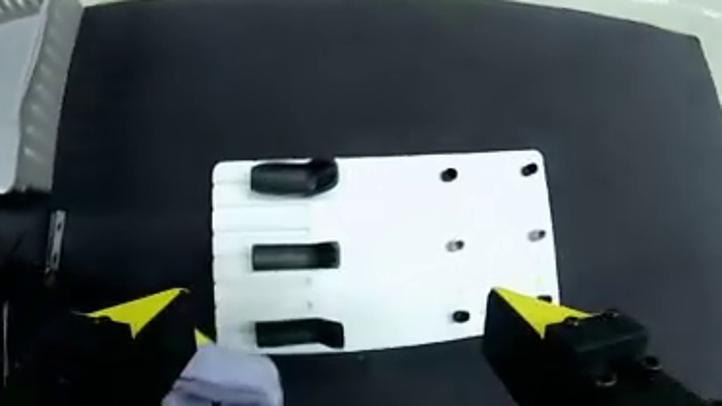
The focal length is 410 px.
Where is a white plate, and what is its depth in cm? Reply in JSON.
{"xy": [416, 234], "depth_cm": 32.8}
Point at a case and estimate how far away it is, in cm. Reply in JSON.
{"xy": [232, 391], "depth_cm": 13.3}
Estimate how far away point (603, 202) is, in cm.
35.5
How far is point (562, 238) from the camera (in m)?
0.341
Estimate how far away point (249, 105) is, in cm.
35.3
